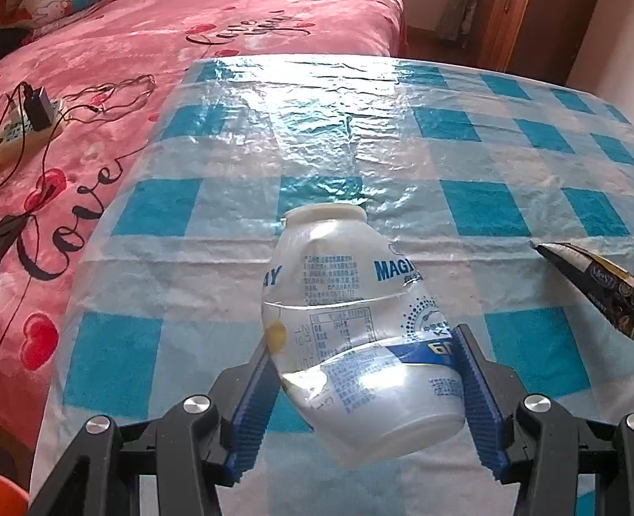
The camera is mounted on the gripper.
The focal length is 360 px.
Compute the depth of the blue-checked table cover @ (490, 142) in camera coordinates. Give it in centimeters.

28.0 centimeters

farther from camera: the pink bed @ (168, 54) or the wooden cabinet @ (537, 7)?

the wooden cabinet

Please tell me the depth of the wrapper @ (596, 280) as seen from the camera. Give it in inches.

6.0 inches

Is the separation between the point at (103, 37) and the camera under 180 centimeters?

yes

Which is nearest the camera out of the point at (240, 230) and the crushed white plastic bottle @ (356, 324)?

the crushed white plastic bottle @ (356, 324)

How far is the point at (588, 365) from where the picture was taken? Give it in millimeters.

152 millimeters

